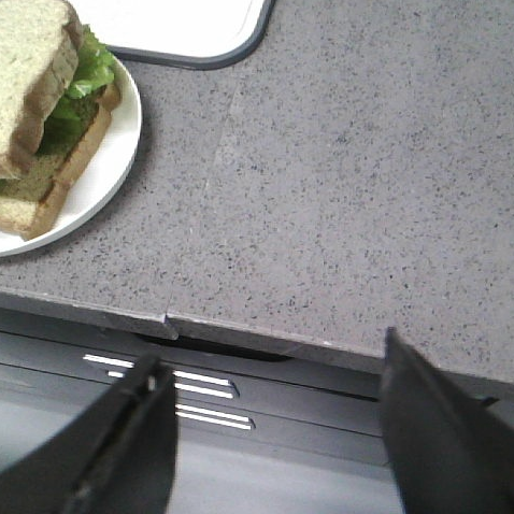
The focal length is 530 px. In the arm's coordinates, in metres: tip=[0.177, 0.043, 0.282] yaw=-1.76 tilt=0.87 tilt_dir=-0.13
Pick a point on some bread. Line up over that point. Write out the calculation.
Bread: at (2, 81)
Going straight down, the gripper lands at: (303, 474)
Offset right in the image ≈ -0.162 m
Offset up in the image ≈ 0.207 m
Image right, in the arm's axes = (cos(yaw), sin(yaw)) = (cos(-1.76), sin(-1.76)) = (-0.188, -0.982)
Image up, in the arm's axes = (-sin(yaw), cos(yaw)) = (0.982, -0.188)
Move = offset right * image right + offset up * image up = -0.162 * (-0.188, -0.982) + 0.207 * (0.982, -0.188) = (0.234, 0.120) m
Goal = tip + move = (0.177, 0.043) + (0.234, 0.120) = (0.411, 0.163) m
Distance to move = sqrt(0.234^2 + 0.120^2) = 0.263 m
Lined up before moving (within 0.02 m)? 0.263 >= 0.02, so no
